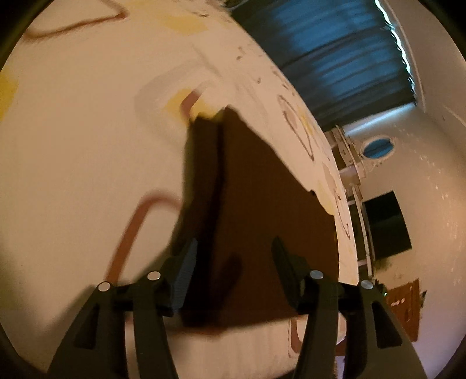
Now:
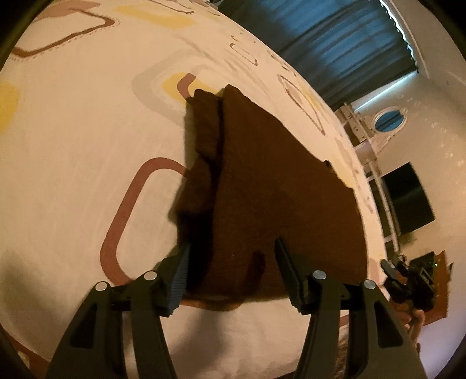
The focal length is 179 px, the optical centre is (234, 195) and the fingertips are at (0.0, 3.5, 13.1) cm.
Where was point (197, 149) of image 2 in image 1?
[195, 185]
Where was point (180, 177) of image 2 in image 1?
[178, 214]
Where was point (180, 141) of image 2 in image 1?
[179, 173]
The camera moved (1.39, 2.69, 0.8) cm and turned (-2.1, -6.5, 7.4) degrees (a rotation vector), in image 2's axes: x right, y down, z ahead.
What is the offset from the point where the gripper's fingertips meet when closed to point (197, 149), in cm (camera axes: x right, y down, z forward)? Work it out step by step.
Match in image 1: (195, 185)
Lens distortion: small
Without the rotation = (195, 185) rotated by (2.1, 6.5, -7.4) degrees = (214, 182)
Shift in y = 182 - 149 = 33 px
Pixels from centre = 182 - 195 = -13 px
Depth = (focal length * move down - pixels from centre * move ahead) / shift = (179 * 2.69 - (-13) * 0.8) / 33 = (481.51 - (-10.4)) / 33 = 491.91 / 33 = 14.9 cm
Right of the camera = (x - centre x) * depth / focal length = (197 - 234) * 14.9 / 179 = -3.1 cm
Down from the camera = (y - centre y) * depth / focal length = (149 - 195) * 14.9 / 179 = -3.8 cm
From the fingertips = (right, down, depth) - fingertips = (-3.1, -3.8, 14.9) - (0.0, 3.5, 13.1) = (-3.1, -7.3, 1.8) cm
Between the fingers? no
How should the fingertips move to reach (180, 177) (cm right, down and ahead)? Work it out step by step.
Match in image 1: (178, 214)
Lens distortion: small
Without the rotation = (178, 214) rotated by (2.1, 6.5, -7.4) degrees = (202, 213)
Shift in y = 213 - 177 = 36 px
Pixels from centre = 213 - 195 = 18 px
Depth = (focal length * move down - pixels from centre * move ahead) / shift = (179 * 2.69 - 18 * 0.8) / 36 = (481.51 - 14.4) / 36 = 467.11 / 36 = 13.0 cm
Right of the camera: about -4.1 cm
Down from the camera: about -1.4 cm
From the fingertips = (right, down, depth) - fingertips = (-4.1, -1.4, 13.0) - (0.0, 3.5, 13.1) = (-4.1, -4.9, -0.1) cm
Between the fingers? no
